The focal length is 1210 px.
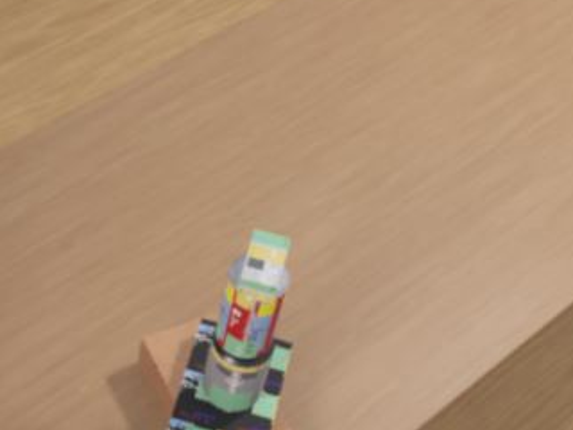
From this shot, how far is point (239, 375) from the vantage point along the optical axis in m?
1.381

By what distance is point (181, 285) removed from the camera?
1663 mm

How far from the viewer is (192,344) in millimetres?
1537

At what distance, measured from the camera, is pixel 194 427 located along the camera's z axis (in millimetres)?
1427

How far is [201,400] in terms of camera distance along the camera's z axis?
1.452 m

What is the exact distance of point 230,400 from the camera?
1.425 meters

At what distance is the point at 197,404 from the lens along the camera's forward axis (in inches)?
57.01
